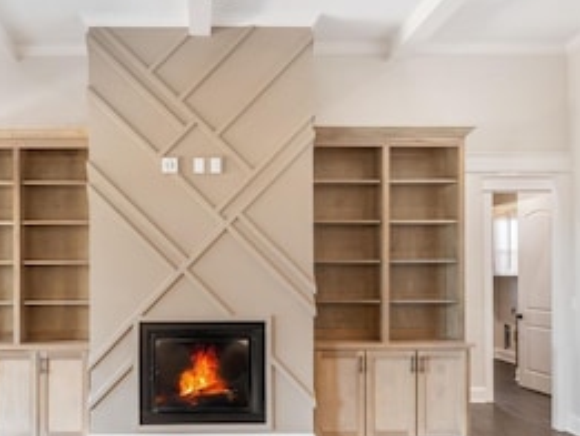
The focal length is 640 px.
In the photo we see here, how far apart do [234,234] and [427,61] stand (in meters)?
2.53

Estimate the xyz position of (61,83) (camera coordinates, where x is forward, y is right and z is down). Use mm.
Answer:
(5663, -2093, -1208)

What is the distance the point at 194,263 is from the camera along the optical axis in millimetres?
4978

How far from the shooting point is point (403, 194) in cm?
598

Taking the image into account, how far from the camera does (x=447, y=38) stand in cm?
600

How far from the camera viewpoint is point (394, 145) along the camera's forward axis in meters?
5.65

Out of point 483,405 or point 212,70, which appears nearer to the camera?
point 212,70

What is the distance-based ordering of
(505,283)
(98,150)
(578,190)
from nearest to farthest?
(98,150)
(578,190)
(505,283)

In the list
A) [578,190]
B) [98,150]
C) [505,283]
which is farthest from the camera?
[505,283]

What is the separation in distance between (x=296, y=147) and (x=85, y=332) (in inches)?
94.9

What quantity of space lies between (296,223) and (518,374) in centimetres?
466

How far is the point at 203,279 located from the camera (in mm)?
4985

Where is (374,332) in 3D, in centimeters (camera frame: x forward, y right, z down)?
(571, 71, 102)

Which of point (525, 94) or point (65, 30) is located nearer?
point (65, 30)

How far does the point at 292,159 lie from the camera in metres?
5.19

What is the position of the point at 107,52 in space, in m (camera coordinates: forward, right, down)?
(5.09, -1.48, -1.32)

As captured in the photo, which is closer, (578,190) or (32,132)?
(32,132)

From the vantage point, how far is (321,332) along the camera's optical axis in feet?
18.7

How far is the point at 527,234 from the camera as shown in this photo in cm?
857

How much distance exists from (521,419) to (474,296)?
52.5 inches

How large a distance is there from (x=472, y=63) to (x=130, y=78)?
10.3 feet

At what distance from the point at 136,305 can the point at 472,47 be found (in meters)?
3.78

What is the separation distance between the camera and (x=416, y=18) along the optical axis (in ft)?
17.5
